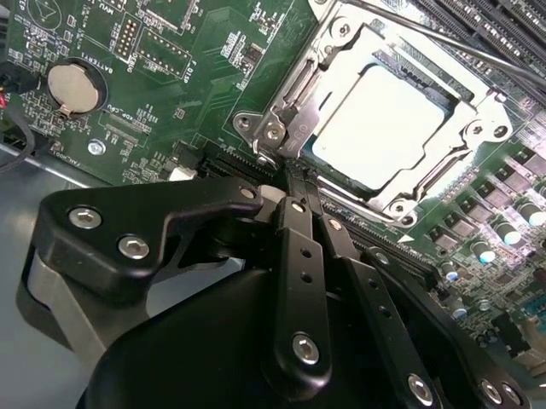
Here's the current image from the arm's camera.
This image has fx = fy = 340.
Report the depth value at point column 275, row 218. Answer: Depth: 0.115 metres.
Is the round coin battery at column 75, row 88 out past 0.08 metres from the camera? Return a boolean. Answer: true
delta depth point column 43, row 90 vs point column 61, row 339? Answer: About 0.066 metres further away.
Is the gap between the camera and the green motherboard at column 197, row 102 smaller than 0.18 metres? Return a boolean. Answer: true
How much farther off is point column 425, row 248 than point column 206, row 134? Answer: It's 0.030 metres deeper.
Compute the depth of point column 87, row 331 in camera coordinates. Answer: 0.063 metres, roughly.
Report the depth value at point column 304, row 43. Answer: Maybe 0.127 metres.
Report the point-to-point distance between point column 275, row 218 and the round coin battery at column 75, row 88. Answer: That's roughly 0.097 metres.
